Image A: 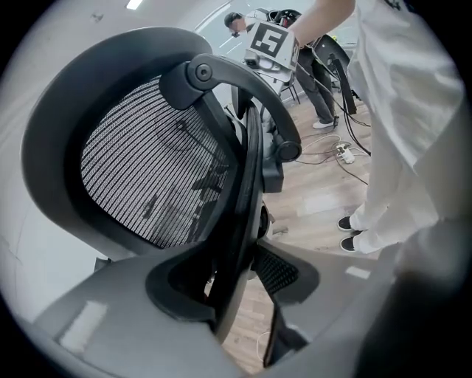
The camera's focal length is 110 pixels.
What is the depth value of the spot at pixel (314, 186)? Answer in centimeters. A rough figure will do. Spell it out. Ninety centimetres.
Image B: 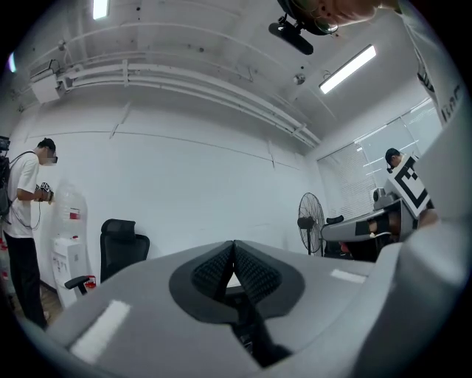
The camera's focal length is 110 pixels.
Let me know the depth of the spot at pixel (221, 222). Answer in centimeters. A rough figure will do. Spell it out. One hundred twenty-four centimetres.
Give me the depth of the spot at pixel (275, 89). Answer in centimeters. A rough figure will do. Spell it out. Two hundred centimetres.
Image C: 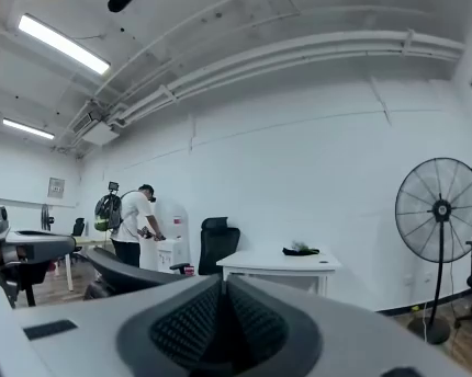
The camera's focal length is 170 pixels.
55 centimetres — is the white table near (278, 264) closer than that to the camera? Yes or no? No.
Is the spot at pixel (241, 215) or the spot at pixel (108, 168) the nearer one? The spot at pixel (241, 215).
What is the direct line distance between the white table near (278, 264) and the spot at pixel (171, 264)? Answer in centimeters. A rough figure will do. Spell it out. One hundred thirty centimetres.
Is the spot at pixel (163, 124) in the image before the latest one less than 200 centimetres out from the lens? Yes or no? Yes.
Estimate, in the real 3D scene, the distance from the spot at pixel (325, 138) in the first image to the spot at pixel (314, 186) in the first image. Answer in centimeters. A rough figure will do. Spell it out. Sixty-six centimetres.
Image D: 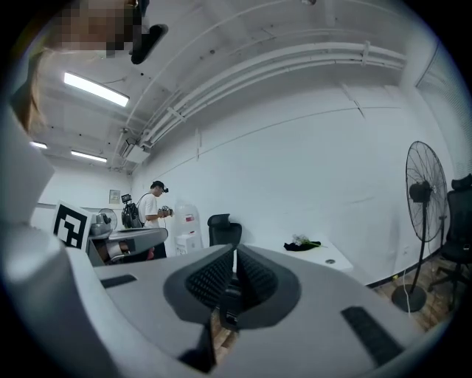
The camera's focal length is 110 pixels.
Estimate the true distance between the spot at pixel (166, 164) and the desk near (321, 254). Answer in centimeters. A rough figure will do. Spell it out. Two hundred ninety-eight centimetres.
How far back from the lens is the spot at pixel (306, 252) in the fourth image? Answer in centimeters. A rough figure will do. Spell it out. Seventy-three centimetres.
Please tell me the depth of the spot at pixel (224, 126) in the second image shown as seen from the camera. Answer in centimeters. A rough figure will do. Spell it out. One hundred seventy-six centimetres.
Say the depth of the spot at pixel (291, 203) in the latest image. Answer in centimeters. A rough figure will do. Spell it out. One hundred nine centimetres.
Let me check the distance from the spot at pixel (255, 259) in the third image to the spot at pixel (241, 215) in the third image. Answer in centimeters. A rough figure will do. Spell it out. Fifty-nine centimetres.
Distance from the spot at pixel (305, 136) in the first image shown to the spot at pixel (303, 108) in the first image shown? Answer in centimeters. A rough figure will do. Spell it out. Eighty-seven centimetres.
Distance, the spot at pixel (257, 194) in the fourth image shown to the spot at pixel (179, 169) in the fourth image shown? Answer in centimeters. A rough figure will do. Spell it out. One hundred sixty-two centimetres.
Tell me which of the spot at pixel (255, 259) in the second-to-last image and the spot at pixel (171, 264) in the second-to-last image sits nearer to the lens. The spot at pixel (255, 259) in the second-to-last image.
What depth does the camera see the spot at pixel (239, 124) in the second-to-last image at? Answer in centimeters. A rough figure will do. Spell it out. Two hundred seven centimetres.
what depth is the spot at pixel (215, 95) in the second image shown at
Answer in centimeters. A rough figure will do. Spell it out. One hundred twenty-nine centimetres.
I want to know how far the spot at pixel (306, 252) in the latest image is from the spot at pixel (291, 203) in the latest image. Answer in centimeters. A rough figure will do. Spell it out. Fifty-one centimetres.
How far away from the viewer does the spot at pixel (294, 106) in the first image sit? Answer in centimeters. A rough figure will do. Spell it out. One hundred seventy-seven centimetres.
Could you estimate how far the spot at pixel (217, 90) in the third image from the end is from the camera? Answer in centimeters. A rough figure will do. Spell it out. One hundred twenty-five centimetres.
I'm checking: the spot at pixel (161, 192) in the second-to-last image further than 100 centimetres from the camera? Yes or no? Yes.
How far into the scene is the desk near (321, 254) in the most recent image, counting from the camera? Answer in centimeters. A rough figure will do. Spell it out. Sixty-three centimetres.
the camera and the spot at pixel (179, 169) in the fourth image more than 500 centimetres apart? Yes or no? No.
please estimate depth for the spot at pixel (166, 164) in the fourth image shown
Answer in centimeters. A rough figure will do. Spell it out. Two hundred thirty centimetres.
